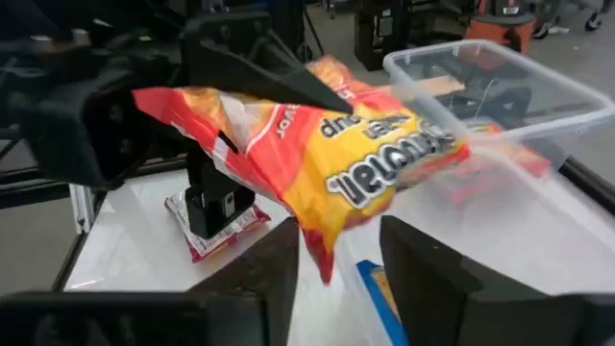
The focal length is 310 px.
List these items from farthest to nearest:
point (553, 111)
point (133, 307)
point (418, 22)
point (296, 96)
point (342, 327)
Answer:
point (418, 22)
point (553, 111)
point (342, 327)
point (296, 96)
point (133, 307)

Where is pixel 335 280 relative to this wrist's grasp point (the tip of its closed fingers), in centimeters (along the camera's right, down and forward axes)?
(2.1, 10.9, 26.2)

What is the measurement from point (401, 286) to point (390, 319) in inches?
6.08

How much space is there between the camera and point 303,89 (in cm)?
13.5

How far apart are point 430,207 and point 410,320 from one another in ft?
1.287

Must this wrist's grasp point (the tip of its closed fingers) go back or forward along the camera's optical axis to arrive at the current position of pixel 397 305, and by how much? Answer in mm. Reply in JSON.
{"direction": "back", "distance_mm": 19}

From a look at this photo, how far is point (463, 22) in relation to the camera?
9.690 feet

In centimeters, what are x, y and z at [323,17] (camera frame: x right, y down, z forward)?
(17.9, -199.3, 395.2)

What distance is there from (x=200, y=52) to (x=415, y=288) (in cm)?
12.7

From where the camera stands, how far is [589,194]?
0.434 m

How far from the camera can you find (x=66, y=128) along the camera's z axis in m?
0.129

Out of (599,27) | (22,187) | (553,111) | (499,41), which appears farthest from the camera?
(599,27)

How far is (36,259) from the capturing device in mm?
433

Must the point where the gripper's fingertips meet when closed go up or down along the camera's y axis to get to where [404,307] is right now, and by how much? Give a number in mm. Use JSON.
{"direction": "down", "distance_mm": 18}

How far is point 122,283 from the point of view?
389mm

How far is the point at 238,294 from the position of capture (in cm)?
5.6

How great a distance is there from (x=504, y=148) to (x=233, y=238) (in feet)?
1.102

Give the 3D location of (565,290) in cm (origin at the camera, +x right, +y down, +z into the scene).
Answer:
(28.3, 12.9, 33.9)

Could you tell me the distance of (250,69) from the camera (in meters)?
0.138

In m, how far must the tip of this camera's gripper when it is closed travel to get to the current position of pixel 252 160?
0.040

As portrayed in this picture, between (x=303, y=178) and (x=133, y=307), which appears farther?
(x=303, y=178)

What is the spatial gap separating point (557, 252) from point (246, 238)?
394 mm

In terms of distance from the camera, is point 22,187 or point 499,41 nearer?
point 22,187

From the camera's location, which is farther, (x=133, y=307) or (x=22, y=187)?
(x=22, y=187)

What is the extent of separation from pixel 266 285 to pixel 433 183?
46.3 cm

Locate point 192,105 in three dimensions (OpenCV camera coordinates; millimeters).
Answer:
(-49, -29, 131)

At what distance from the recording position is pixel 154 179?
53.9cm
